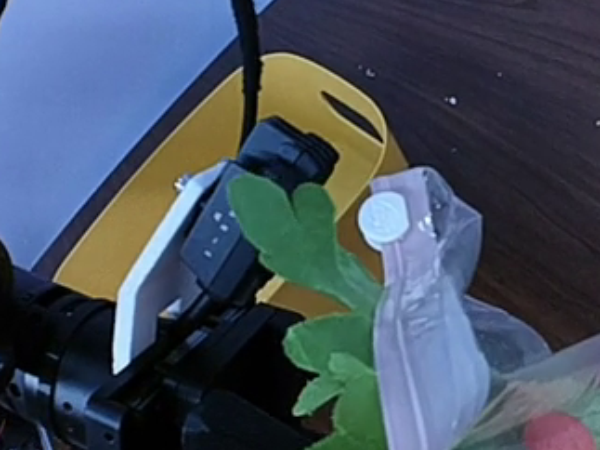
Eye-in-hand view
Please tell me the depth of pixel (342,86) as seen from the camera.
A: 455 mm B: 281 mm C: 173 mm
A: 455 mm
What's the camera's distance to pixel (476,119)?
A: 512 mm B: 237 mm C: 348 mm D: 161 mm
A: 512 mm
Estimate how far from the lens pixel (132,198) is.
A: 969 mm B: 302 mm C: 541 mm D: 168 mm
C: 541 mm
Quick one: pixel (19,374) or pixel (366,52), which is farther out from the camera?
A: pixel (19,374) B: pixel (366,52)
B: pixel (366,52)
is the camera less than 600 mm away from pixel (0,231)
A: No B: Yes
A: No
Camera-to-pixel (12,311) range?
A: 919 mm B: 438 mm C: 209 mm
C: 209 mm
